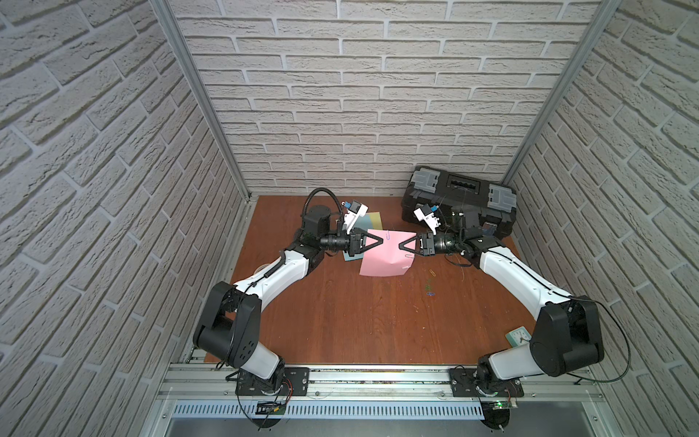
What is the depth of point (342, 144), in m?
1.071
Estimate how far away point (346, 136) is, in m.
1.042
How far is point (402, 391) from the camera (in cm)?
74.3
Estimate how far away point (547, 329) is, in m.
0.438
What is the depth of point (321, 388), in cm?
74.8
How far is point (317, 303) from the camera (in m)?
0.902
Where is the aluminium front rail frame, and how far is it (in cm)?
(423, 383), 76.8 cm
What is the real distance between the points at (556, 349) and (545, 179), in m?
0.735
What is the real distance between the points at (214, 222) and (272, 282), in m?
0.630
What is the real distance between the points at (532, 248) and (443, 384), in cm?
62.6
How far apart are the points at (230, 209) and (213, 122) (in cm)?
35.9
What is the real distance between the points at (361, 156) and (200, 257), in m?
0.717
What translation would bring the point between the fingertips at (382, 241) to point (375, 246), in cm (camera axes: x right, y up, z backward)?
-2.1, -1.3, 0.0
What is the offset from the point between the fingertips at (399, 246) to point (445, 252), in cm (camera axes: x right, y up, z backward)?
11.6, -1.0, 5.4
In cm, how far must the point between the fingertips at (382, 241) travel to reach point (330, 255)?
15.3
